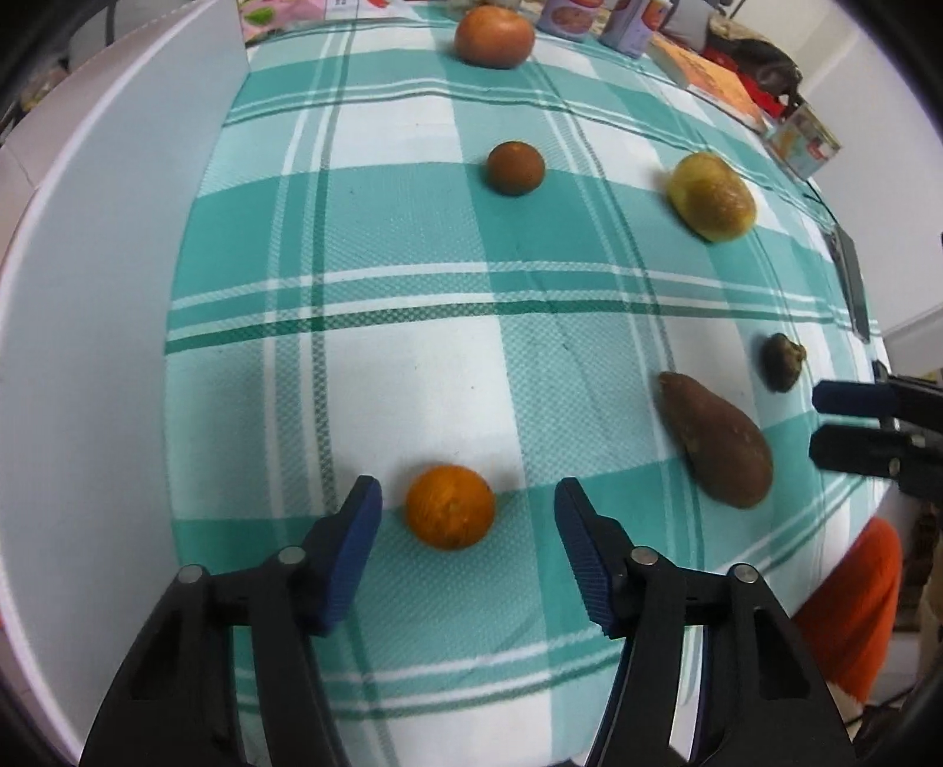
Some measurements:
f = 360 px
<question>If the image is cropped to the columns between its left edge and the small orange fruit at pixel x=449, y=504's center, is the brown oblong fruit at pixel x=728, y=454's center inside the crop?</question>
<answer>no</answer>
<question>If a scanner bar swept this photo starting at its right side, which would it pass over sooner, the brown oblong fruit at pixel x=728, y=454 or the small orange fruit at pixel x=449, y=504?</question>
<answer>the brown oblong fruit</answer>
